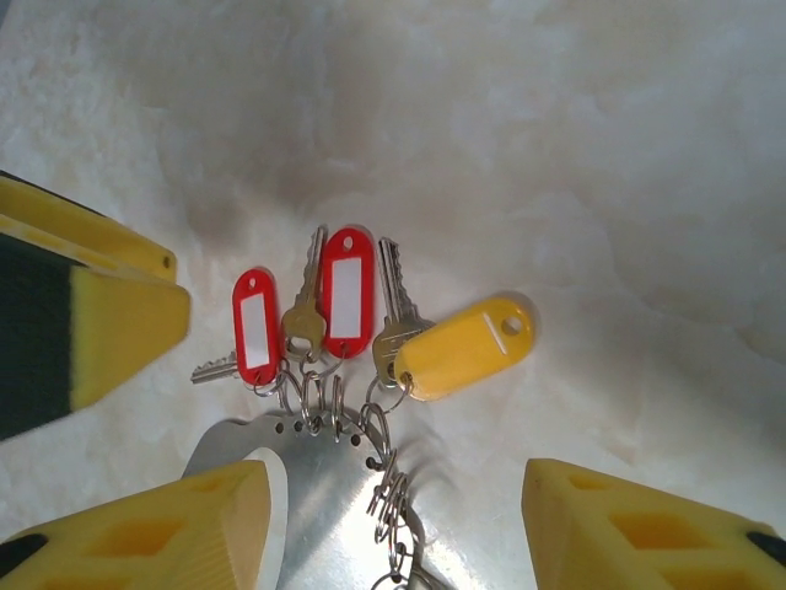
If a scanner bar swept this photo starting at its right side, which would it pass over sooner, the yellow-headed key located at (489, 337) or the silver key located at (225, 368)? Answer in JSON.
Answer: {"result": "the yellow-headed key"}
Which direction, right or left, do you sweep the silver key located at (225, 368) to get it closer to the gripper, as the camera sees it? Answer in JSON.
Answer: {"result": "right"}
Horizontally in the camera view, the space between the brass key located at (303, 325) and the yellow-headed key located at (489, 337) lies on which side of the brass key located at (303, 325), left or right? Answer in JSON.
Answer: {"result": "right"}
